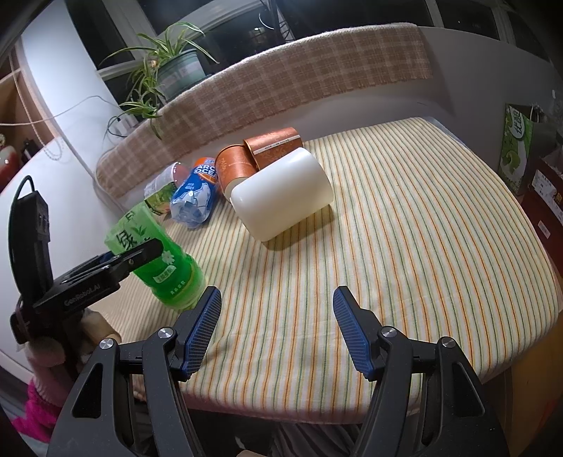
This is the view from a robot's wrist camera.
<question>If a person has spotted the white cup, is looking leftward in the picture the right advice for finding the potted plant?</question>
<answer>yes</answer>
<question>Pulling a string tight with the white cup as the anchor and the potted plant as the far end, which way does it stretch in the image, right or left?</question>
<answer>left</answer>
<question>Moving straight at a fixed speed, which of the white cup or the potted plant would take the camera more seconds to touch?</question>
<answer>the potted plant</answer>
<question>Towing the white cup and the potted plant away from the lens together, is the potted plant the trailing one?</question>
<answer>no</answer>
